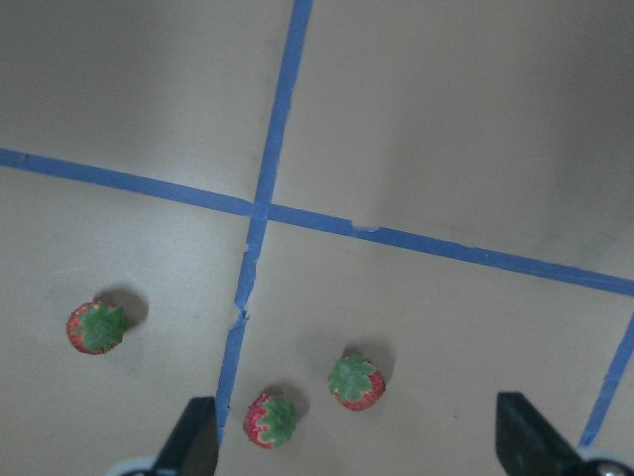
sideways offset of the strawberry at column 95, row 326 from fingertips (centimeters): left by 13.7
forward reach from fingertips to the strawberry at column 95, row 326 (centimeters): 9.4
